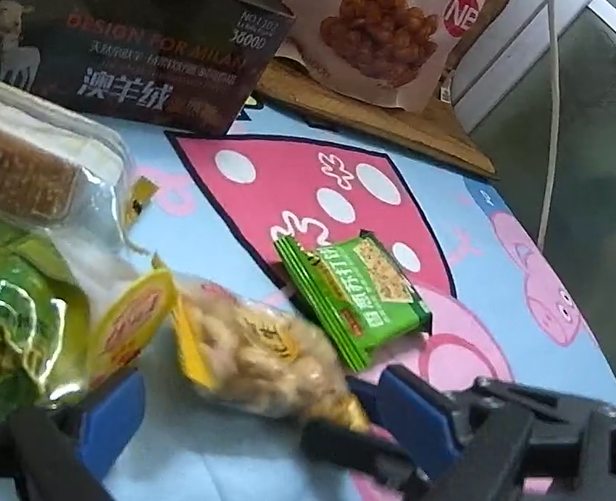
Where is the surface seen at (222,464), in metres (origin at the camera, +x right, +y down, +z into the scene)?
(-0.029, 0.075, 0.178)

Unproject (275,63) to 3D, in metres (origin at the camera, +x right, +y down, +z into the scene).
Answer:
(-0.025, -0.152, 0.419)

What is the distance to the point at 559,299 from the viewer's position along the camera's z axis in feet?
1.547

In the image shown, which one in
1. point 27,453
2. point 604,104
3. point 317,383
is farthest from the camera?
point 604,104

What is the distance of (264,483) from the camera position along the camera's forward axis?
0.181m

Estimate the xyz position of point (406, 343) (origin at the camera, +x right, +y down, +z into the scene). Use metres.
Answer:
(0.053, 0.050, 0.283)

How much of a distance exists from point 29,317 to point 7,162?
0.053 m

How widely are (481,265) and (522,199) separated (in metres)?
0.290

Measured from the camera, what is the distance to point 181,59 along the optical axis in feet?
0.846

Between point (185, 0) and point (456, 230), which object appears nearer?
point (185, 0)

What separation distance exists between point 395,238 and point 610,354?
15.76 inches

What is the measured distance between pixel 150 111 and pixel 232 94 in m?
0.048

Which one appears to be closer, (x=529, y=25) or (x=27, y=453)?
(x=27, y=453)

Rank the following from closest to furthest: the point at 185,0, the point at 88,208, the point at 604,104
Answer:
the point at 88,208
the point at 185,0
the point at 604,104

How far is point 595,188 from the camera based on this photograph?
581 millimetres

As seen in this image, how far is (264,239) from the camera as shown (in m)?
0.271

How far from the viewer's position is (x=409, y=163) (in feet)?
1.498

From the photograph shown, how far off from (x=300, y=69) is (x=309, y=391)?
12.99 inches

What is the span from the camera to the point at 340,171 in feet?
1.213

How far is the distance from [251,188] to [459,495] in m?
0.242

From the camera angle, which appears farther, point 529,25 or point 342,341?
point 529,25

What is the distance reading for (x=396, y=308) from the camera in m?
0.265

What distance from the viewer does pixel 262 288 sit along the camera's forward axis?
247 mm
